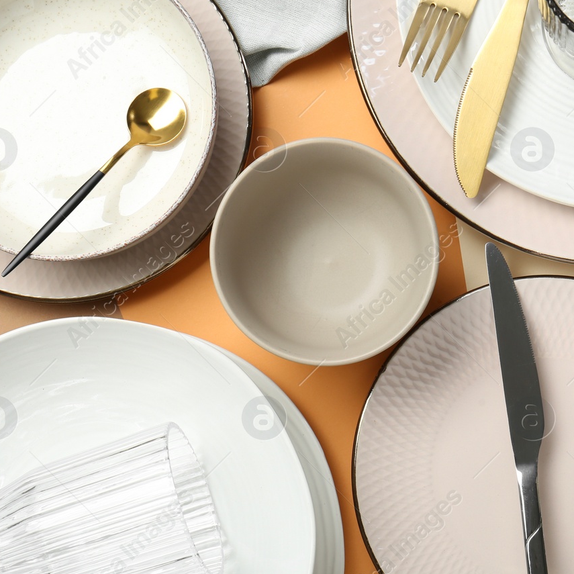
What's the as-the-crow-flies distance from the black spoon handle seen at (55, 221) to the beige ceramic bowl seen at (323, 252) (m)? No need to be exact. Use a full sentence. The real-world distance between the black spoon handle seen at (55, 221) and the beige ceramic bowl seen at (323, 252) is approximately 0.13 meters.
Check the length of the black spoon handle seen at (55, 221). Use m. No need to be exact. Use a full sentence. Tip to tip, the black spoon handle seen at (55, 221) measures about 0.07 meters.
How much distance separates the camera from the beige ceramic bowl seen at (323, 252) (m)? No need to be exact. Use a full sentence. The beige ceramic bowl seen at (323, 252) lies at roughly 0.47 meters from the camera.
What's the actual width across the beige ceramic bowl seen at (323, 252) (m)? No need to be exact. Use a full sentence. To fit around the beige ceramic bowl seen at (323, 252), the fingers should spread 0.12 meters.
